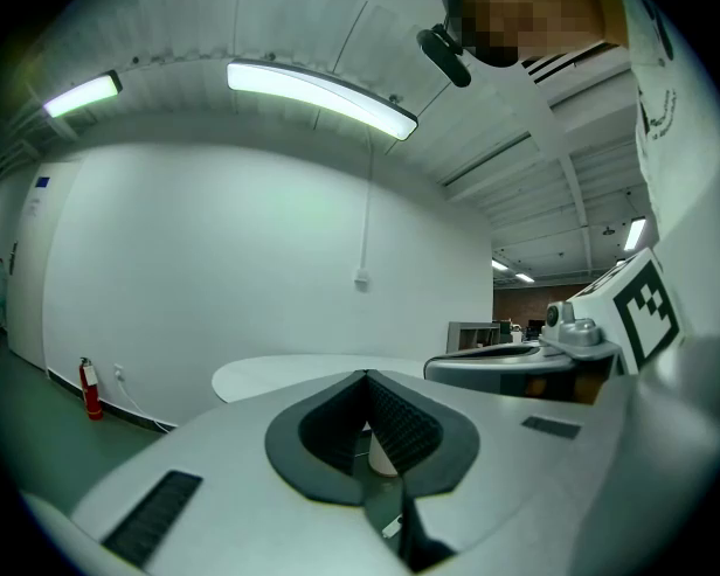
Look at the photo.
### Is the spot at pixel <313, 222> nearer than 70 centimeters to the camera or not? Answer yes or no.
No

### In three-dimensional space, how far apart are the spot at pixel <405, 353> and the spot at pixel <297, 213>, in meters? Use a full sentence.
Measured in 3D, the distance from the spot at pixel <405, 353> to the spot at pixel <297, 213> is 1.376 meters.

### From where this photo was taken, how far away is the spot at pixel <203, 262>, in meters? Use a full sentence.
From the lens, the spot at pixel <203, 262> is about 0.888 meters away.

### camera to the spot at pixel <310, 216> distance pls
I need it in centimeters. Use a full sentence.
The spot at pixel <310, 216> lies at roughly 117.3 centimeters from the camera.

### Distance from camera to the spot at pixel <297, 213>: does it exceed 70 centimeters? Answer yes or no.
Yes

